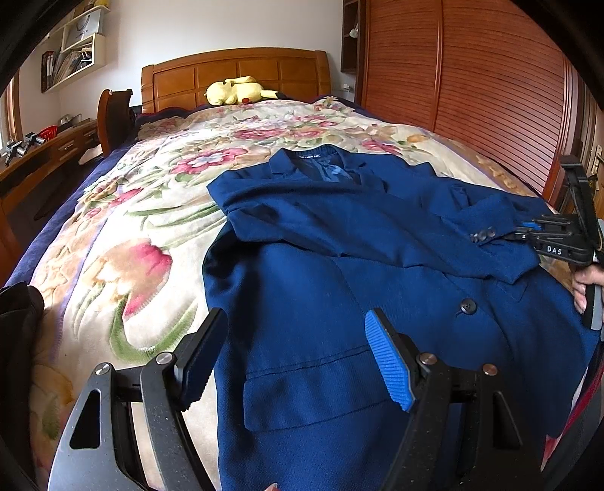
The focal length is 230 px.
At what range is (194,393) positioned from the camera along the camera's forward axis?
67mm

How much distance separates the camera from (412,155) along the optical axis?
1.947ft

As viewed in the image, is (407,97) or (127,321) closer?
(127,321)

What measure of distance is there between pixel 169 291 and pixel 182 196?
0.776ft

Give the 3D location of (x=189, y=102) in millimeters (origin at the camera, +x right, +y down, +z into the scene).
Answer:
(-721, -1030, 1208)

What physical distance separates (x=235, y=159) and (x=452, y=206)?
48.7 centimetres

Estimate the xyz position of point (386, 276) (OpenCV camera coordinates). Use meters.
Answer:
(0.092, 0.023, 0.224)

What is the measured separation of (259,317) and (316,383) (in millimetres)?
74

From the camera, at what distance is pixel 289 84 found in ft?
4.51

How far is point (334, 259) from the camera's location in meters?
0.24

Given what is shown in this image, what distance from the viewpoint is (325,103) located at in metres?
1.34

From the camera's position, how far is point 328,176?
0.43 metres

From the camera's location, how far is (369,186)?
394 millimetres

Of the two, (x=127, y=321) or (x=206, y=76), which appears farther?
(x=206, y=76)

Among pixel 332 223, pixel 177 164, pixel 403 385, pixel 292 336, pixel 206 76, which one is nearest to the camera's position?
pixel 403 385

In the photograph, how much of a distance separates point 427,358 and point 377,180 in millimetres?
392

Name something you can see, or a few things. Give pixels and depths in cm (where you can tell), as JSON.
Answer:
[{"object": "floral bedspread", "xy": [144, 227], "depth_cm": 31.2}, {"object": "slatted wardrobe", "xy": [491, 94]}, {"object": "blue jacket", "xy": [340, 302], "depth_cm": 20.1}]

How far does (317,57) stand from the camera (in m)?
1.32
